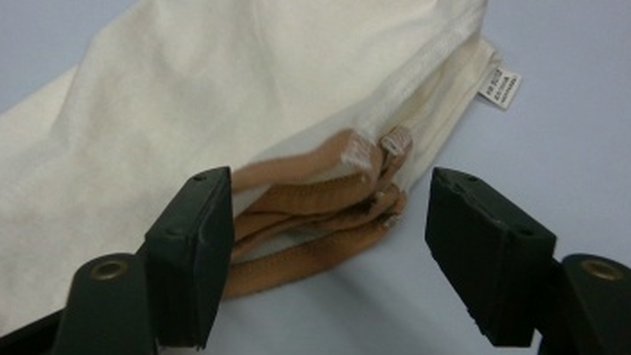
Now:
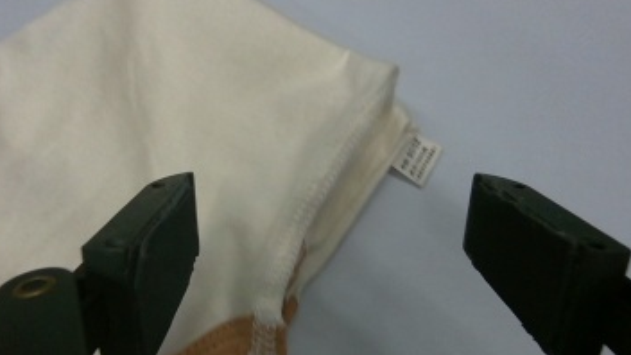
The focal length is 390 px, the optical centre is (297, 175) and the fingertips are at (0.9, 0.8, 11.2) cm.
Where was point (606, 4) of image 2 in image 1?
out of view
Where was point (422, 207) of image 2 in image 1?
[504, 126]
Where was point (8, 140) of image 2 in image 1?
[170, 65]
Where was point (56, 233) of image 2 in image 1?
[211, 140]
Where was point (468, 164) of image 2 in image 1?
[544, 91]
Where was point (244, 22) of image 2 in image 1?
out of view
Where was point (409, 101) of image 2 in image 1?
[494, 35]
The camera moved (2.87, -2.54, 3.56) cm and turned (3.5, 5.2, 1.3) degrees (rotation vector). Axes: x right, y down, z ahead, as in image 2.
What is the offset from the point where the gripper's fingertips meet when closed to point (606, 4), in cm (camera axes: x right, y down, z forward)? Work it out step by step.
In image 1: out of view, so can't triangulate
Estimated depth ≈ 19.1 cm
Right of the camera ≈ 15.3 cm
Down from the camera ≈ -8.4 cm
Offset = (right, down, depth) - fingertips = (15.3, -8.4, 19.1) - (0.9, 0.8, 11.2) = (14.4, -9.2, 7.9) cm
Between the fingers? no
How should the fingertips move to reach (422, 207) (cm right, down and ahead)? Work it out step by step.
In image 1: (504, 126)
Lens distortion: small
With the camera's turn undone = (504, 126) rotated by (-3.5, -5.2, -1.3) degrees = (459, 148)
Shift in y = 148 - 207 = -59 px
Pixels from centre = 148 - 175 = -27 px
Depth = (focal length · move down - pixels from centre · move ahead) / shift = (390 · (-2.54) - (-27) · 3.56) / (-59) = (-990.6 - (-96.12)) / (-59) = -894.48 / (-59) = 15.2 cm
Right of the camera = (x - centre x) · depth / focal length = (422 - 297) · 15.2 / 390 = 4.9 cm
Down from the camera = (y - centre y) · depth / focal length = (207 - 175) · 15.2 / 390 = 1.2 cm
Offset = (right, down, depth) - fingertips = (4.9, 1.2, 15.2) - (0.9, 0.8, 11.2) = (4.0, 0.4, 4.0) cm
Between the fingers? no
